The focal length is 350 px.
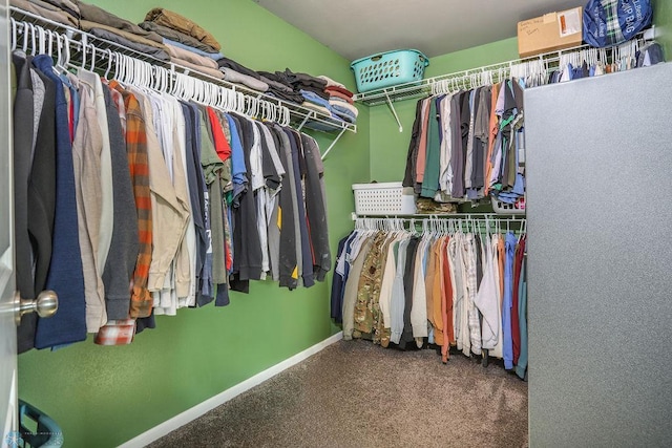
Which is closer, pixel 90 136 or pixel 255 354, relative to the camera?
pixel 90 136

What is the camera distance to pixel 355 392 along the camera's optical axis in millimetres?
2092

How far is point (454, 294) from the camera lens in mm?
2434

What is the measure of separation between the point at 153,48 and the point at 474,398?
2362mm

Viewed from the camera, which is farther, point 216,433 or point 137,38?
point 216,433

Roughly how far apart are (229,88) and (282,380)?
1.78 m

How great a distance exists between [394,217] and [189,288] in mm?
2068

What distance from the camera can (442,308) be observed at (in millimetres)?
2434

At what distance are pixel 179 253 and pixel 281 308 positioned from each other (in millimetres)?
1321

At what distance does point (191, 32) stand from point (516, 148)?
74.5 inches

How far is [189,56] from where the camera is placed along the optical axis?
58.8 inches

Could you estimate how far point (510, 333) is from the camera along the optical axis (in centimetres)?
224

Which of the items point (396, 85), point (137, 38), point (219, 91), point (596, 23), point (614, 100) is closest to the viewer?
point (614, 100)

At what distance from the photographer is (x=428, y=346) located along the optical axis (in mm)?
2730

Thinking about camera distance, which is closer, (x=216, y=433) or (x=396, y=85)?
(x=216, y=433)

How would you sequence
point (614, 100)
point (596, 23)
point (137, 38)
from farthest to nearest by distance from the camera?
point (596, 23) → point (137, 38) → point (614, 100)

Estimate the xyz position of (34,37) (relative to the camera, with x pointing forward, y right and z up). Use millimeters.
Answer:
(1050, -907, 562)

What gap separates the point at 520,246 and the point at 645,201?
1.62 metres

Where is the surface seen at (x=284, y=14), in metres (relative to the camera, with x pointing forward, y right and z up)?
(2.32, -0.35, 1.40)

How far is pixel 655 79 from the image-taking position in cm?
80

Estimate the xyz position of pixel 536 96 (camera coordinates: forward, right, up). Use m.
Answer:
(0.93, 0.53, 0.34)

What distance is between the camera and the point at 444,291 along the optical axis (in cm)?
244

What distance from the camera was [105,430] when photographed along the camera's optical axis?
4.92 feet
